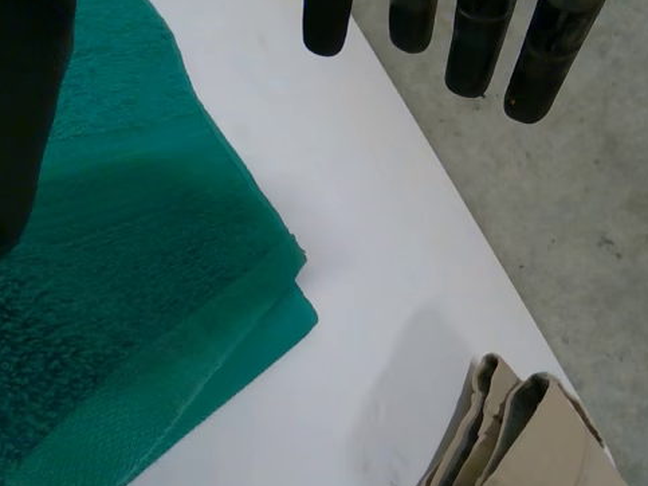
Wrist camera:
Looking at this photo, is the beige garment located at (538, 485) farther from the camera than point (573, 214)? No.
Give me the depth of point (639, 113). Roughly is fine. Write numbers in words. Fifty-two centimetres.
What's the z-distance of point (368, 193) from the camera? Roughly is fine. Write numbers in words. Forty-two centimetres.
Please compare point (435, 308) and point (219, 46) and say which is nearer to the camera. Point (219, 46).
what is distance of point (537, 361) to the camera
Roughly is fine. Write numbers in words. Fifty-five centimetres.
